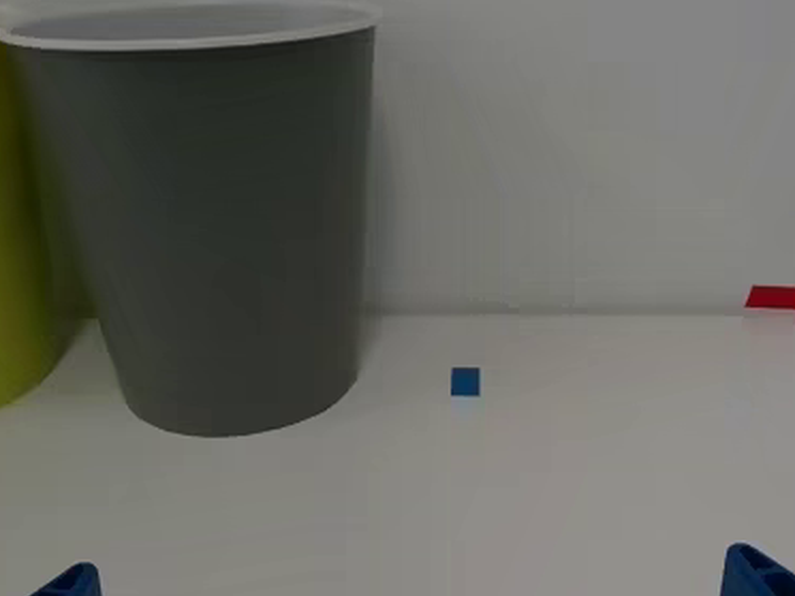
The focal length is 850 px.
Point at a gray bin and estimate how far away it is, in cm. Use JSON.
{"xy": [214, 204], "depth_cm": 42.7}
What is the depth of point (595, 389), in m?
0.546
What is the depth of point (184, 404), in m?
0.493
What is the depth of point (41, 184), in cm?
52.5
